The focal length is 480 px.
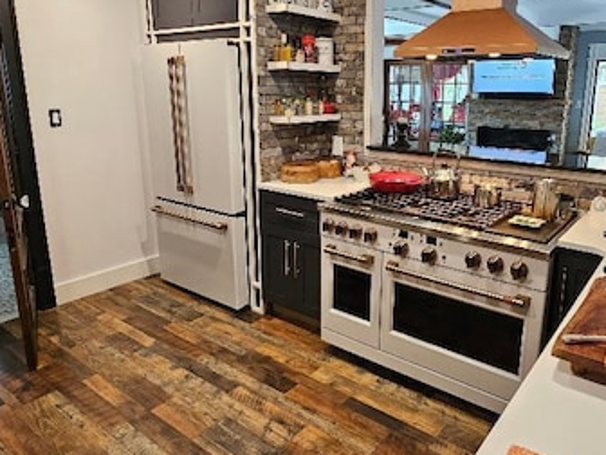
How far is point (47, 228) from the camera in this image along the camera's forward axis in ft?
11.8

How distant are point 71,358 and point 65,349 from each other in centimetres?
13

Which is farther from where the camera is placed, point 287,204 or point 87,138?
point 87,138

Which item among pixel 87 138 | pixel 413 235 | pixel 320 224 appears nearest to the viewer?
pixel 413 235

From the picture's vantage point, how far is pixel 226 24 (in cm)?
310

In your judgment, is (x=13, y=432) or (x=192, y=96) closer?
(x=13, y=432)

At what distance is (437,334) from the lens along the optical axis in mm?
2384

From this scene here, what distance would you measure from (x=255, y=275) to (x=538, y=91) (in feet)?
17.1

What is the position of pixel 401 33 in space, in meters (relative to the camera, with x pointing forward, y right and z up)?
(7.80, 1.70, 3.34)

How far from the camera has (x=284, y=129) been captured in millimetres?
3332

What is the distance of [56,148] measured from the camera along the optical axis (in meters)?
3.52

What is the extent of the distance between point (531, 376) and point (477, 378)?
1246 millimetres

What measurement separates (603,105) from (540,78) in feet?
4.41

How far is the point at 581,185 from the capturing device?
2479 millimetres

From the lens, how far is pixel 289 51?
3086mm

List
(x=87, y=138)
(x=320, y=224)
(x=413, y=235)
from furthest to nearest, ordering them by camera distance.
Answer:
1. (x=87, y=138)
2. (x=320, y=224)
3. (x=413, y=235)

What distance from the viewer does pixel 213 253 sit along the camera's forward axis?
3448mm

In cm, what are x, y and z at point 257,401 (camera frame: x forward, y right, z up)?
(253, -21, -86)

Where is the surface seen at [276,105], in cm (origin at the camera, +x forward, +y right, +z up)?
(320, -16, 83)

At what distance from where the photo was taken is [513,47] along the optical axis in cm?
212

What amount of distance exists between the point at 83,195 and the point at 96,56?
1009 mm

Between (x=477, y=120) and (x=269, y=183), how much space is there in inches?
202

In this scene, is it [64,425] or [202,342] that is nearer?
[64,425]
